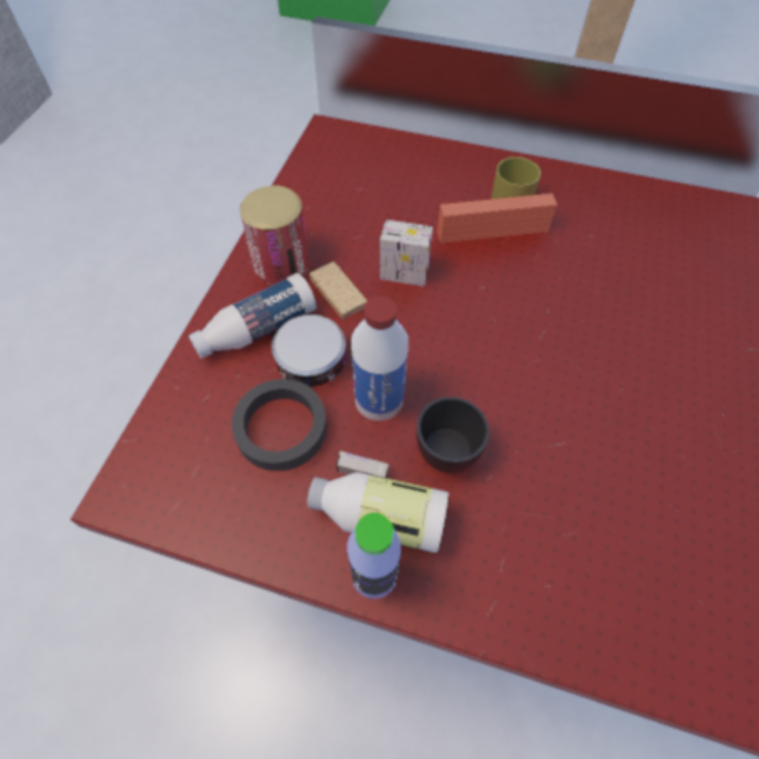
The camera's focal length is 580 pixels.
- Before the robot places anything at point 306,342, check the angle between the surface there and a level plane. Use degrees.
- 0°
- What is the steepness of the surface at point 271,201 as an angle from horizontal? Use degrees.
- 0°
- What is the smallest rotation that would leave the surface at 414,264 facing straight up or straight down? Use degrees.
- 90°
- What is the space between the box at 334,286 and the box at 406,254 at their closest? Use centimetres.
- 4.0 centimeters
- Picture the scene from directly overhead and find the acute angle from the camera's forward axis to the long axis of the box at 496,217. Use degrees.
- 81°
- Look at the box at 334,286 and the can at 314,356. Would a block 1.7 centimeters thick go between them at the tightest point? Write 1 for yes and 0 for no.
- 1
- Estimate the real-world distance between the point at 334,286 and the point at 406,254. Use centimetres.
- 10.1 centimeters
